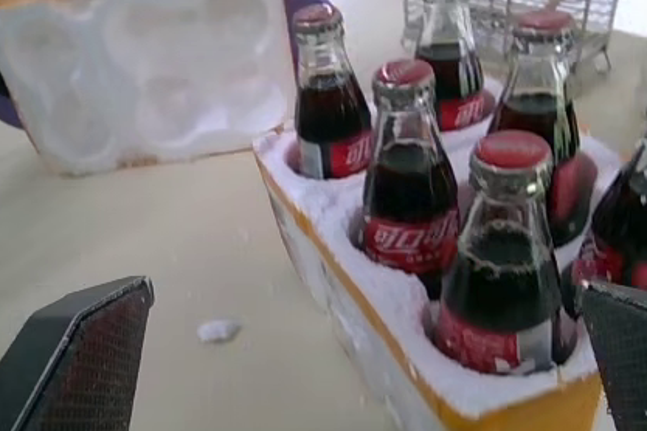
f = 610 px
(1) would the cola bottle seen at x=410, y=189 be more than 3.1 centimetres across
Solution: Yes.
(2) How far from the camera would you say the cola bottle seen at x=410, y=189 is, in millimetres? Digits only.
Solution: 291
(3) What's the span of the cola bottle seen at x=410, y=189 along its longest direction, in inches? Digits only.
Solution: 4.1
